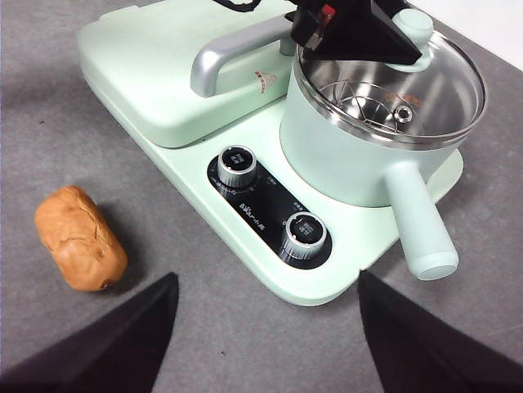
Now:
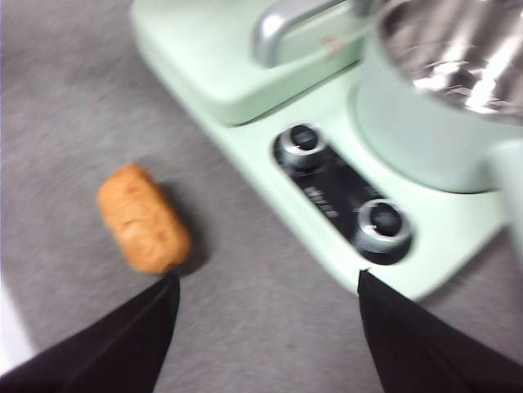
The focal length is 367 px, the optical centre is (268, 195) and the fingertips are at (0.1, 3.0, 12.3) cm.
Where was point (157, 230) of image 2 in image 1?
[95, 248]
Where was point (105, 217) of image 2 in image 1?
[42, 236]
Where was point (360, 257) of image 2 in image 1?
[286, 265]
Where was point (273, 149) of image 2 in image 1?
[210, 170]
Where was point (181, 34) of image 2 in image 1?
[124, 63]
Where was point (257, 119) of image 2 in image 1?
[196, 143]
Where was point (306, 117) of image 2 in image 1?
[240, 141]
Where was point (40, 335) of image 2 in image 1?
out of view
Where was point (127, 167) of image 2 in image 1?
[66, 187]
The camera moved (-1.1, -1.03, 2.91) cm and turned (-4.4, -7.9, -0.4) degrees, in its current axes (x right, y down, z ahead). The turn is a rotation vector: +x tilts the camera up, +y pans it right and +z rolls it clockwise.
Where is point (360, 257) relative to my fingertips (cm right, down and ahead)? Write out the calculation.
Match in image 1: (286, 265)
Lens distortion: small
With the camera's turn undone = (286, 265) rotated by (4.4, 7.9, 0.4) degrees = (337, 237)
Shift in x = 337 - 360 = -23 px
Pixels from centre = 337 - 268 = 69 px
Depth = (focal length · move right - pixels from centre · move ahead) / shift = (367 · (-1.1) - 69 · 2.91) / (-23) = (-403.7 - 200.79) / (-23) = -604.49 / (-23) = 26.3 cm
Right of the camera = (x - centre x) · depth / focal length = (360 - 268) · 26.3 / 367 = 6.6 cm
Down from the camera = (y - centre y) · depth / focal length = (257 - 195) · 26.3 / 367 = 4.4 cm
Offset = (right, down, depth) - fingertips = (6.6, 4.4, 26.3) - (0.1, 3.0, 12.3) = (6.5, 1.4, 14.0) cm
Would the fingertips close on that exact spot? no
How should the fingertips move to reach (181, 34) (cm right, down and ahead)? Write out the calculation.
Match in image 1: (124, 63)
Lens distortion: small
With the camera's turn undone = (124, 63) rotated by (4.4, 7.9, 0.4) degrees = (177, 36)
Shift in x = 177 - 181 = -4 px, too small to triangulate
Depth ≈ 31.8 cm
Right of the camera ≈ -7.5 cm
Down from the camera ≈ -13.8 cm
Offset = (right, down, depth) - fingertips = (-7.5, -13.8, 31.8) - (0.1, 3.0, 12.3) = (-7.6, -16.8, 19.5) cm
Would the fingertips close on that exact spot? no
